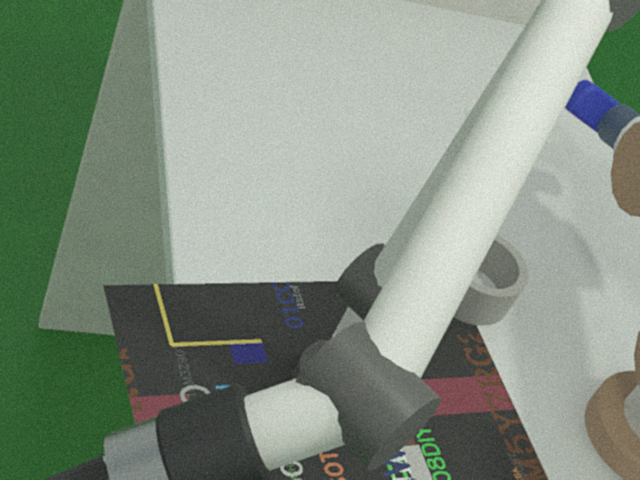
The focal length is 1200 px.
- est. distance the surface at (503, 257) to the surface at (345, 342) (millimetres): 614
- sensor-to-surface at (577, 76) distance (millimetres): 798
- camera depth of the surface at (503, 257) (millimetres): 1291
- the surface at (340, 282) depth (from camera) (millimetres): 1019
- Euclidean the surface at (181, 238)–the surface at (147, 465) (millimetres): 523
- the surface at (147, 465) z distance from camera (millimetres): 699
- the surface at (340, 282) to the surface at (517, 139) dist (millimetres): 294
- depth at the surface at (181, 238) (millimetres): 1203
